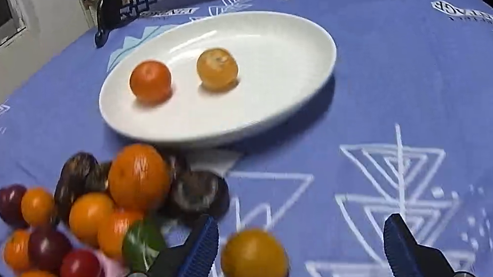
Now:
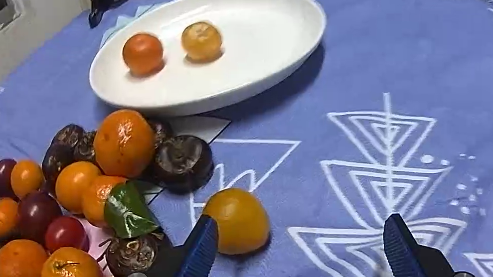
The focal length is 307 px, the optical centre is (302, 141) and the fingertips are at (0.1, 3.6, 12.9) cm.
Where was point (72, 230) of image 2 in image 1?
[87, 262]
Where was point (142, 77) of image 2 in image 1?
[151, 106]
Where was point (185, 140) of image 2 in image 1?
[200, 176]
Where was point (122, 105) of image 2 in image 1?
[133, 137]
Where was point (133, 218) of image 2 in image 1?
[151, 254]
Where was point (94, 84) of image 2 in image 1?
[104, 112]
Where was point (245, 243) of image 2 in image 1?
out of view
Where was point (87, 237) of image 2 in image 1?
[102, 269]
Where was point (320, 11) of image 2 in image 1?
[330, 38]
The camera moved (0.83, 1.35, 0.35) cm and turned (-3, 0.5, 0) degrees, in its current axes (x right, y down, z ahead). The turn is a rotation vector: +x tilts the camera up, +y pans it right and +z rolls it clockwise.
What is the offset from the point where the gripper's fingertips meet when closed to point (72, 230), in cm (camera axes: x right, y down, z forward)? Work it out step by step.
Same point in image 1: (87, 262)
Lens distortion: too large to triangulate
Estimated depth ≈ 15.2 cm
Right of the camera ≈ -15.0 cm
Down from the camera ≈ 5.8 cm
From the fingertips = (right, down, depth) - fingertips = (-15.0, 5.8, 15.2) - (0.1, 3.6, 12.9) = (-15.1, 2.2, 2.3) cm
Would closing now pinch that exact spot? no
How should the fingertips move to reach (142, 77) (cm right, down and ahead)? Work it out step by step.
Same point in image 1: (151, 106)
Lens distortion: too large to triangulate
Estimated depth ≈ 28.8 cm
Right of the camera ≈ -16.9 cm
Down from the camera ≈ -6.7 cm
From the fingertips = (right, down, depth) - fingertips = (-16.9, -6.7, 28.8) - (0.1, 3.6, 12.9) = (-17.0, -10.3, 15.9) cm
Would closing now pinch that exact spot? no
